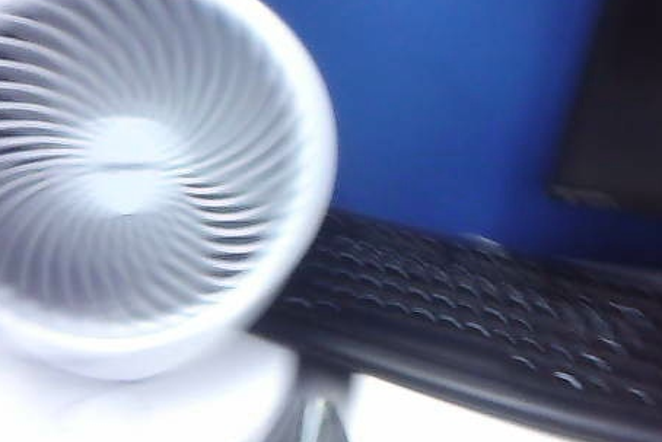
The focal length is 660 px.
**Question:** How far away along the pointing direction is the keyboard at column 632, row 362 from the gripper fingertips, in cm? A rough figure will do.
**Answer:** 24 cm.

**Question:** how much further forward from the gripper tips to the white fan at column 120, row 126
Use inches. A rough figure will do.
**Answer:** 8 in.

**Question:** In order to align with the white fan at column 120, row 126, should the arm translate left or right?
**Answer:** Left.

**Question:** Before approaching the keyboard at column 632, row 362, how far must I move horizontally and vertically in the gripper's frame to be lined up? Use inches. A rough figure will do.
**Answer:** 7 in to the right; 10 in down.

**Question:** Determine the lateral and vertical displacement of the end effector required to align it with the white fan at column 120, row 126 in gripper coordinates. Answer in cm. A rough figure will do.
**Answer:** 11 cm to the left; 6 cm down.

